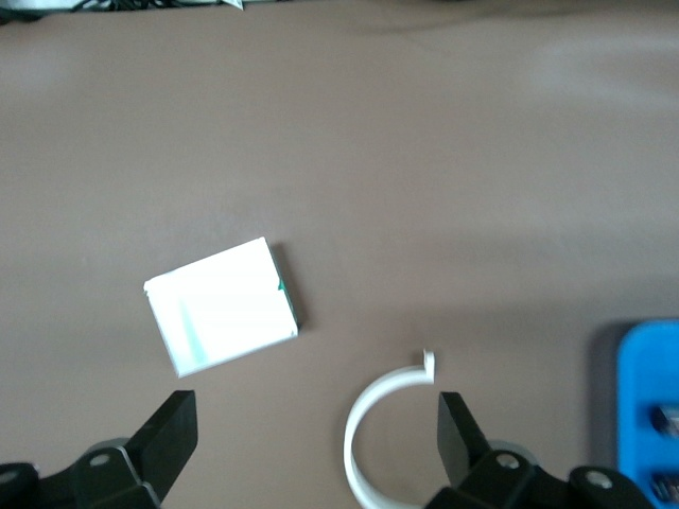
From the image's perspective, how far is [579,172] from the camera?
16.38 inches

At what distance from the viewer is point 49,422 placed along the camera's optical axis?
0.453 metres

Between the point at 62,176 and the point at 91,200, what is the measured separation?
0.042 metres

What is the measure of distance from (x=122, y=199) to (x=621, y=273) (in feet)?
1.734

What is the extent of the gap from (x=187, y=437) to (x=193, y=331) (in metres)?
0.276

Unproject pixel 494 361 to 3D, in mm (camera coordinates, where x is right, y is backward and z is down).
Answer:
(159, -427, 106)

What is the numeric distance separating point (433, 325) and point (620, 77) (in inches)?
12.32

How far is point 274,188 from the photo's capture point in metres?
0.432

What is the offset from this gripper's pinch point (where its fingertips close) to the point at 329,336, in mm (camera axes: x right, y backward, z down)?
(-4, -271, 20)

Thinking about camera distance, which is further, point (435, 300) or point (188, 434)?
point (435, 300)

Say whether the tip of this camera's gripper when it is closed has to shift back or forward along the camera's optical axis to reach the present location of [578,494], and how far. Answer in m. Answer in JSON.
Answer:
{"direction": "back", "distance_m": 0.072}

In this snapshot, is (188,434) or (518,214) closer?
(188,434)

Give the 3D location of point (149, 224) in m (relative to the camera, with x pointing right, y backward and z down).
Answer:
(-0.208, -0.440, -0.037)

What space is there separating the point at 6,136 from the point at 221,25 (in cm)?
26.2

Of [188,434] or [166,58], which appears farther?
[166,58]

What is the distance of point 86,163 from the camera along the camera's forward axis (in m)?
0.440

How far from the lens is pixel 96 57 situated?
0.436 metres

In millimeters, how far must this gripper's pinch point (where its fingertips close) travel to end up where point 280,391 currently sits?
292

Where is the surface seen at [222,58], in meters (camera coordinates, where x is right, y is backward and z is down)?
(-0.127, -0.430, -0.211)

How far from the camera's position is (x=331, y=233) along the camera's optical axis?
431 mm

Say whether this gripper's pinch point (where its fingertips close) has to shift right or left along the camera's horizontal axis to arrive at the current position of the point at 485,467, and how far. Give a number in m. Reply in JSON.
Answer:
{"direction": "right", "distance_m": 0.046}

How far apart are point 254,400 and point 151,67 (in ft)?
1.222

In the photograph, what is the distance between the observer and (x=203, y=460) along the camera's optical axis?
44.7 cm

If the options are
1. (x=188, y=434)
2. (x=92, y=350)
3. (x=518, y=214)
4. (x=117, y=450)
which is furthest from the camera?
(x=92, y=350)

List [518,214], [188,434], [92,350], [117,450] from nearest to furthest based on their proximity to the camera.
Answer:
[117,450] → [188,434] → [518,214] → [92,350]

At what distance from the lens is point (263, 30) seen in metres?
0.426

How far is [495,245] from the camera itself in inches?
16.65
